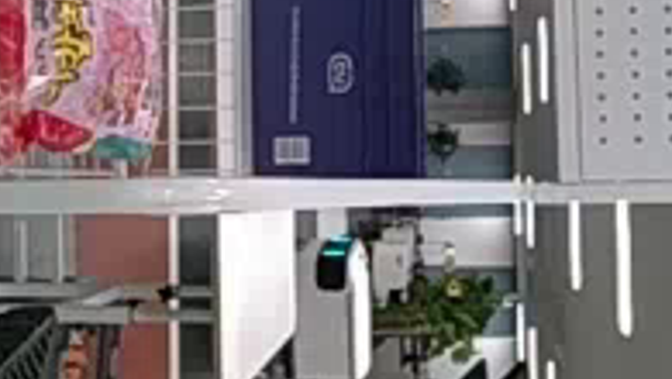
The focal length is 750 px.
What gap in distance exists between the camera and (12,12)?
0.359m

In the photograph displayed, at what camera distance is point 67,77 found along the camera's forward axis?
1.309ft

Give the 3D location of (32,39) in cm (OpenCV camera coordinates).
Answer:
(-15.1, -7.5, 36.9)

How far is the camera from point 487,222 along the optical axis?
27.000 feet

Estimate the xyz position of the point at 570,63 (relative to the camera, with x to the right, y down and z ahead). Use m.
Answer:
(0.174, -0.094, 0.550)

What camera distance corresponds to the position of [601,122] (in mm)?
549

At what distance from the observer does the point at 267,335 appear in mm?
1562

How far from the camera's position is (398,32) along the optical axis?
54.71 inches

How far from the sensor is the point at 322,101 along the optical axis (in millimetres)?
1429

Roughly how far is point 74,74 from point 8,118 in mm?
45

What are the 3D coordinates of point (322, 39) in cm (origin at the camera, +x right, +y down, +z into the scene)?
(-2.6, -28.9, 142.5)

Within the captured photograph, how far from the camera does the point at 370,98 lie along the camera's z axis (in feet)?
4.613

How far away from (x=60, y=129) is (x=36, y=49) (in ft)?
0.188

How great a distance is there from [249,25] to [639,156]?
3.401 ft

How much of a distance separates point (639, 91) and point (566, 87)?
5.3cm

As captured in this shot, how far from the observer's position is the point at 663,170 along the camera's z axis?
54.9 centimetres
